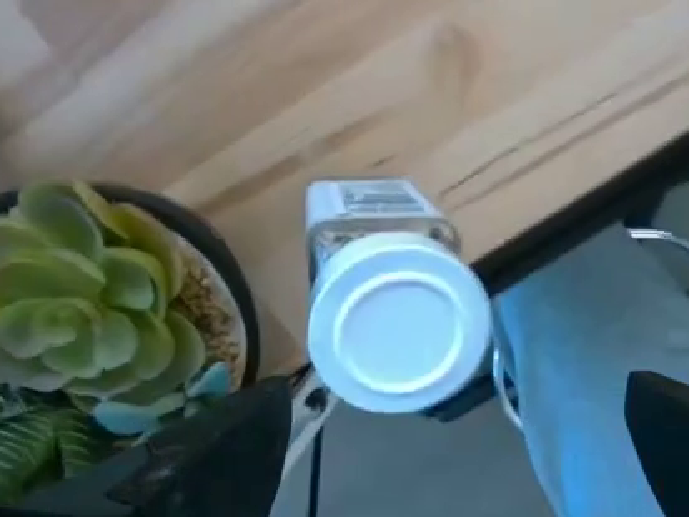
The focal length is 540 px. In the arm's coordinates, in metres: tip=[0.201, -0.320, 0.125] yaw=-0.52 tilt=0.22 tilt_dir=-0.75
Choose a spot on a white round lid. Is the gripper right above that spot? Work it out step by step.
White round lid: pixel (400, 313)
Going straight down, the gripper lands at: (424, 348)
Gap right in the image ≈ -0.005 m
Gap up in the image ≈ 0.009 m
Image right, in the arm's axes = (cos(yaw), sin(yaw)) = (cos(-0.52), sin(-0.52)) = (0.868, -0.497)
Image up, in the arm's axes = (-sin(yaw), cos(yaw)) = (0.497, 0.868)
Move = gap right × image right + gap up × image up = -0.005 × (0.868, -0.497) + 0.009 × (0.497, 0.868) = (0.000, 0.010) m
Target = tip + move = (0.201, -0.320) + (0.000, 0.010) = (0.201, -0.310) m
Distance to move = √(0.000² + 0.010²) = 0.010 m
Lined up (within 0.02 m)? 0.010 < 0.02, so yes
